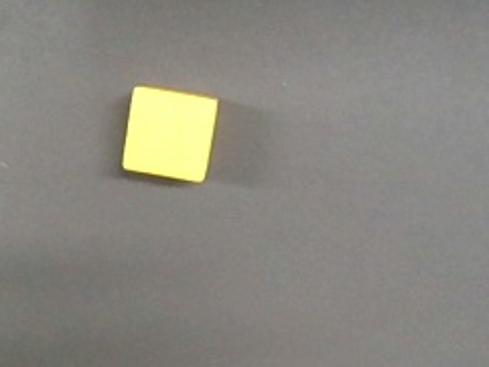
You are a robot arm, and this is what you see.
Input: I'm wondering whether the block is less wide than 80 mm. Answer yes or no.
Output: Yes.
